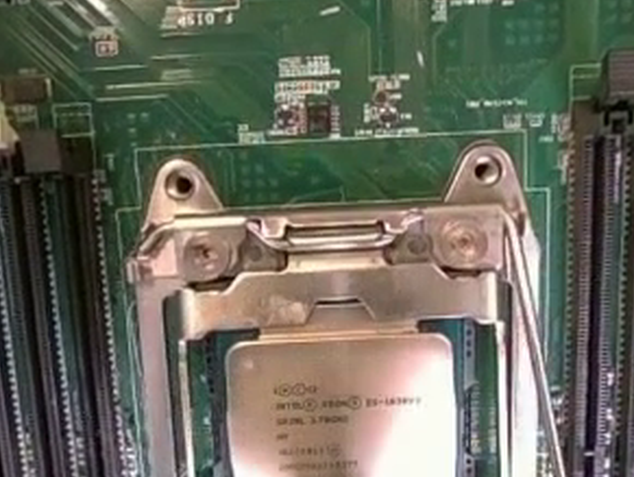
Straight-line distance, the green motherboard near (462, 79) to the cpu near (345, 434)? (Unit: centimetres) 6.8 centimetres or so.
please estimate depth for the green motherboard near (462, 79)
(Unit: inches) 6.3 inches or so.
